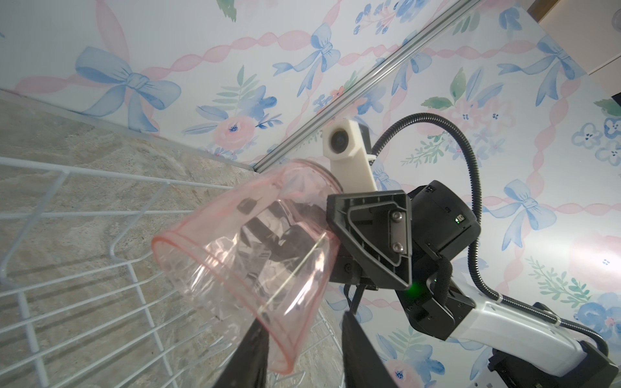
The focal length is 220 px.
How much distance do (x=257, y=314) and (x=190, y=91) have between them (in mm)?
461

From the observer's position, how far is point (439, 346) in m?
0.684

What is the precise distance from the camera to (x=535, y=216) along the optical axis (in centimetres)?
60.9

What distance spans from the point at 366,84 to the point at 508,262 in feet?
2.196

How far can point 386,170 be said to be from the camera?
2.414ft

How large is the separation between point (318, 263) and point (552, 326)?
374 millimetres

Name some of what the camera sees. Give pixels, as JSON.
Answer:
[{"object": "pink tumbler", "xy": [242, 242]}, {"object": "white wire dish rack", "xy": [67, 175]}]

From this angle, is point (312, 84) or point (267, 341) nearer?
point (267, 341)

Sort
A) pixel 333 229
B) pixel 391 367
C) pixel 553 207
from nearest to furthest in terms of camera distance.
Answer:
pixel 333 229, pixel 553 207, pixel 391 367

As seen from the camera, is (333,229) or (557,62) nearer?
(333,229)

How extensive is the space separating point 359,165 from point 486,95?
71.8cm

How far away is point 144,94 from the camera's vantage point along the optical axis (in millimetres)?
374

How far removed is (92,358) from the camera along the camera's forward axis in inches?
7.93

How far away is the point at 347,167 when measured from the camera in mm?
211

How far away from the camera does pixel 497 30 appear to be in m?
0.648

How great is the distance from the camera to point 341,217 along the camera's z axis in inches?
4.74

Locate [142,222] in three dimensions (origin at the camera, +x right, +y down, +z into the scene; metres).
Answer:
(-0.237, 0.032, 0.316)

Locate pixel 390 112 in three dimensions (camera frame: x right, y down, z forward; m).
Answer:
(0.288, -0.277, 0.739)
